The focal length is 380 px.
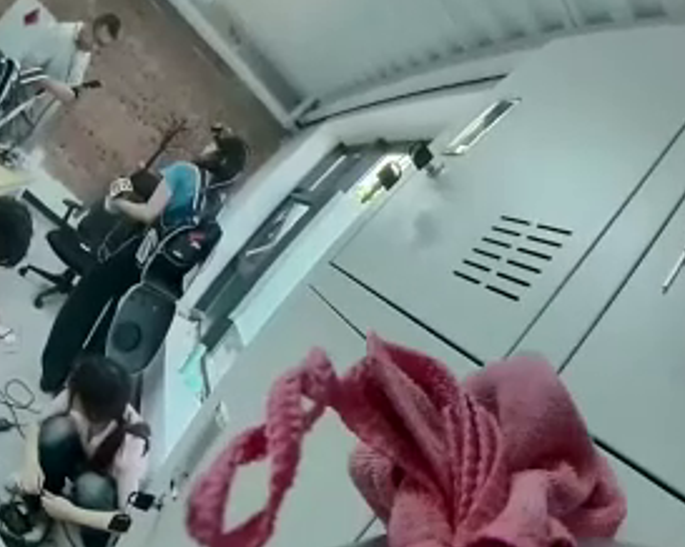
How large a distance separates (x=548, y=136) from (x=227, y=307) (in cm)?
315.6

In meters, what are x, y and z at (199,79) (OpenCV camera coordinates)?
(-1.548, -1.995, 4.024)

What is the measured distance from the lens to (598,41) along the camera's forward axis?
0.370 meters

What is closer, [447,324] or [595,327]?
[595,327]

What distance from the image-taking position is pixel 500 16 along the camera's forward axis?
5.240 feet

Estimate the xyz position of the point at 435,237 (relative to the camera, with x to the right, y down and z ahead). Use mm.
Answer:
(72, -31, 303)

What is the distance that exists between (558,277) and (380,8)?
2617mm

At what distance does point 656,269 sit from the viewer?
0.145 meters

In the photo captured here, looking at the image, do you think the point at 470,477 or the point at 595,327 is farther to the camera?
the point at 595,327

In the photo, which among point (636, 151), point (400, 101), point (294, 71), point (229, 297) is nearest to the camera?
point (636, 151)

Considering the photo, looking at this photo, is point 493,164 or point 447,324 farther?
point 493,164

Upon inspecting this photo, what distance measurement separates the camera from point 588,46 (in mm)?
374

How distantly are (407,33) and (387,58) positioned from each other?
395 mm

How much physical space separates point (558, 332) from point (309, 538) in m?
0.186

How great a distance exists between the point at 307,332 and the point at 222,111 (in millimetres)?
4383

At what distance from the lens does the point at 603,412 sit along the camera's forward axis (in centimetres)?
12.3

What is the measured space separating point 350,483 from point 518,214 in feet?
0.686

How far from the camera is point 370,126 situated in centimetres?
297.4

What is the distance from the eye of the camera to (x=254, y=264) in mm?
3381

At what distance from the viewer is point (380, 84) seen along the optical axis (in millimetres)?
2704

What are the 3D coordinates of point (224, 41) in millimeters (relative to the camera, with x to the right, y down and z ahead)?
(-1277, -2293, 3810)

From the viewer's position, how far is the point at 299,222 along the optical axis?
3091 mm

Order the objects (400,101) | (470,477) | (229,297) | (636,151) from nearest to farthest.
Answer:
1. (470,477)
2. (636,151)
3. (400,101)
4. (229,297)
